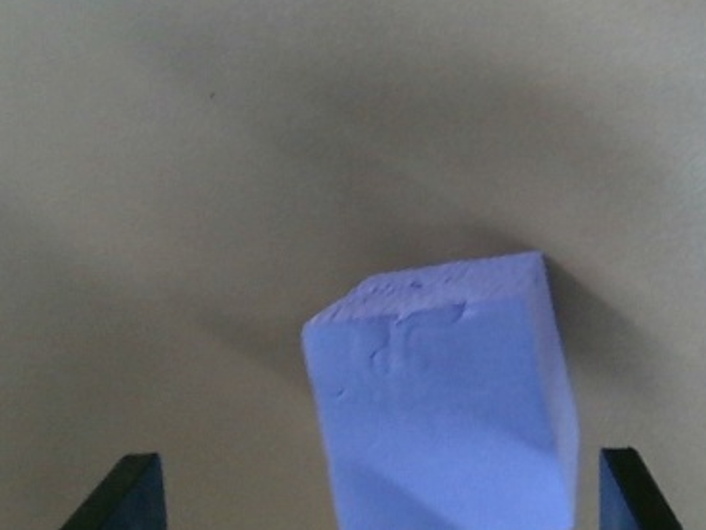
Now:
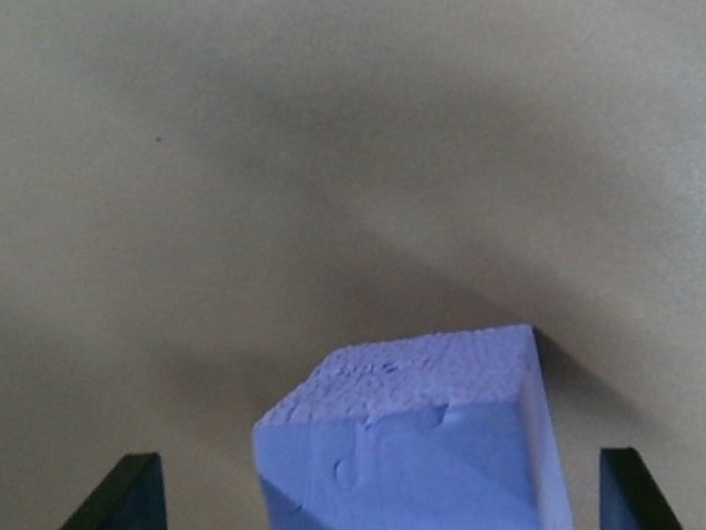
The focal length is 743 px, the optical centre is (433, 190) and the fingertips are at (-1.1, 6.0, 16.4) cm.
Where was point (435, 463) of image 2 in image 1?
[455, 353]
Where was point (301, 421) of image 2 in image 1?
[343, 320]
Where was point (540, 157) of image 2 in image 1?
[549, 105]
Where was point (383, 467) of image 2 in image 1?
[412, 358]
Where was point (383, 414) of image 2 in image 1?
[412, 311]
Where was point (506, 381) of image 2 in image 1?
[515, 285]
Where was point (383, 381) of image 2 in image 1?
[411, 293]
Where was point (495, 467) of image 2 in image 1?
[506, 355]
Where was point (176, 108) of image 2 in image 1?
[229, 66]
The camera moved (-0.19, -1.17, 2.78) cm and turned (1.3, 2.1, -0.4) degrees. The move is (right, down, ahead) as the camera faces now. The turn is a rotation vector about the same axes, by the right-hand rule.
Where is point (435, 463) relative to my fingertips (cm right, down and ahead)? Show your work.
Same point in image 1: (455, 353)
Lens distortion: small
With the camera's turn undone = (455, 353) rotated by (-1.3, -2.1, 0.4) degrees = (427, 371)
Shift in y = 371 - 463 = -92 px
Pixels from centre = 371 - 190 = 181 px
Depth = (focal length × move down - pixels from centre × move ahead) / shift = (743 × (-1.17) - 181 × 2.78) / (-92) = (-869.31 - 503.18) / (-92) = -1372.49 / (-92) = 14.9 cm
Right of the camera = (x - centre x) × depth / focal length = (435 - 433) × 14.9 / 743 = 0.0 cm
Down from the camera = (y - centre y) × depth / focal length = (463 - 190) × 14.9 / 743 = 5.5 cm
Offset = (right, down, depth) - fingertips = (0.0, 5.5, 14.9) - (-1.1, 6.0, 16.4) = (1.1, -0.5, -1.5) cm
Between the fingers? yes
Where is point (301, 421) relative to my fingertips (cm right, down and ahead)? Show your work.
Same point in image 1: (343, 320)
Lens distortion: small
With the camera's turn undone = (343, 320) rotated by (-1.3, -2.1, 0.4) degrees = (314, 337)
Shift in y = 337 - 421 = -84 px
Pixels from centre = 337 - 190 = 147 px
Depth = (focal length × move down - pixels from centre × move ahead) / shift = (743 × (-1.17) - 147 × 2.78) / (-84) = (-869.31 - 408.66) / (-84) = -1277.97 / (-84) = 15.2 cm
Right of the camera = (x - centre x) × depth / focal length = (301 - 433) × 15.2 / 743 = -2.7 cm
Down from the camera = (y - centre y) × depth / focal length = (421 - 190) × 15.2 / 743 = 4.7 cm
Offset = (right, down, depth) - fingertips = (-2.7, 4.7, 15.2) - (-1.1, 6.0, 16.4) = (-1.6, -1.3, -1.2) cm
Between the fingers? maybe
